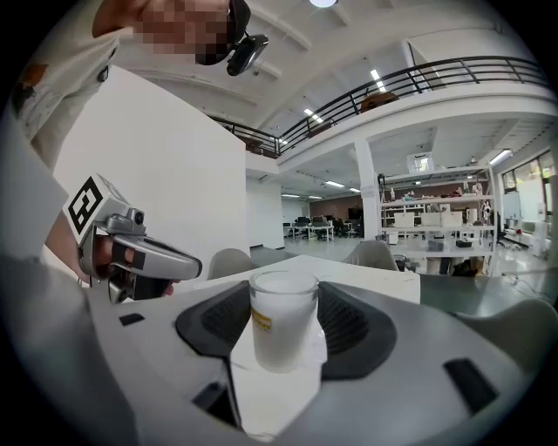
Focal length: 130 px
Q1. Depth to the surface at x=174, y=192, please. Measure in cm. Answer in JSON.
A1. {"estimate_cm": 96.7}

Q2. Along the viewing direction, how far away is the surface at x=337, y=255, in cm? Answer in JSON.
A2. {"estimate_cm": 385.5}

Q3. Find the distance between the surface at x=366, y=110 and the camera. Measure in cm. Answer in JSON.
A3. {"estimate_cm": 203.4}

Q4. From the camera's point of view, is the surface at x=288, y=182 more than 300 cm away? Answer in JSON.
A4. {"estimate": true}

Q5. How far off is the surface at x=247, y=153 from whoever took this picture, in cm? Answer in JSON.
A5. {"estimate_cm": 326.4}

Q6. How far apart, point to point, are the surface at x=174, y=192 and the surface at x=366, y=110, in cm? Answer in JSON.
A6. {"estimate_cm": 365.9}

